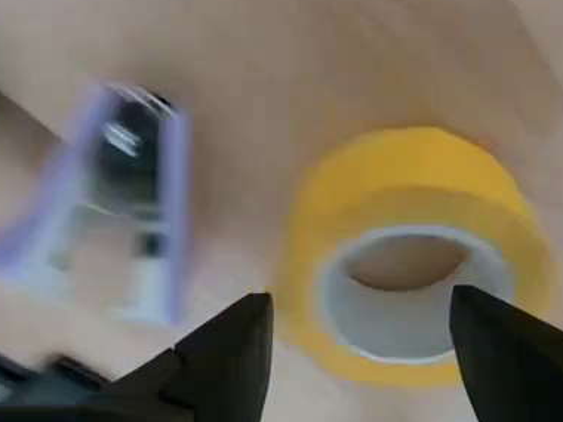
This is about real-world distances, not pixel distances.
The estimated distance from the point at column 252, row 271 to the point at column 332, row 86 is 6.1cm.
The depth of the point at column 537, row 415 is 6.8cm.
Checking the point at column 157, row 396 against the point at column 92, row 299, the one with less depth is the point at column 157, row 396.
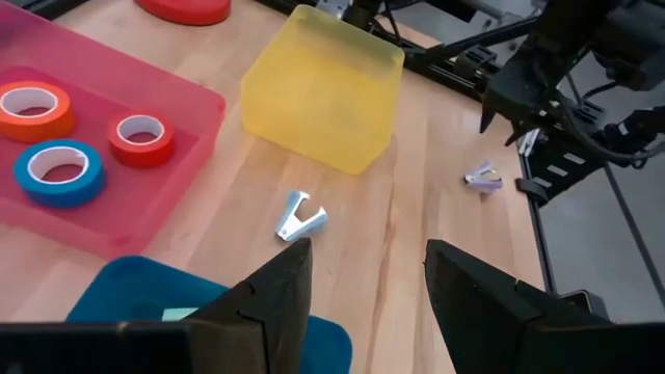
The estimated distance from the point at column 440, row 293 to the point at column 372, row 205 is 33.6cm.
The depth of the point at column 440, row 293 is 9.2cm.
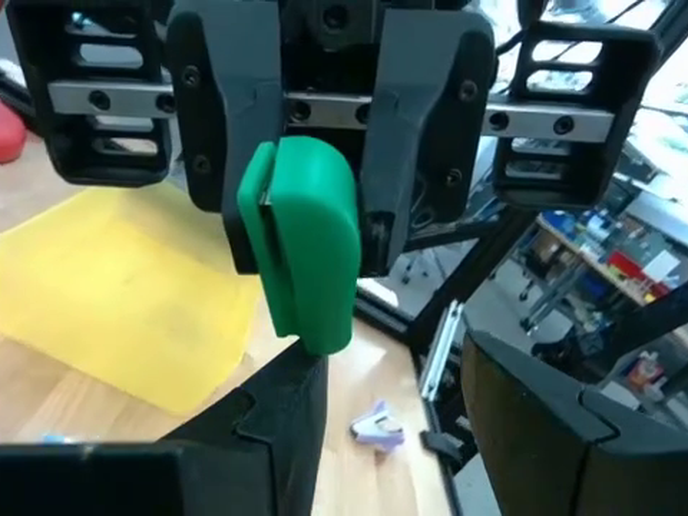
The estimated distance from the point at column 397, row 459 to the point at column 515, row 168 is 40.5cm.
The depth of the point at column 515, row 168 is 16.1cm.
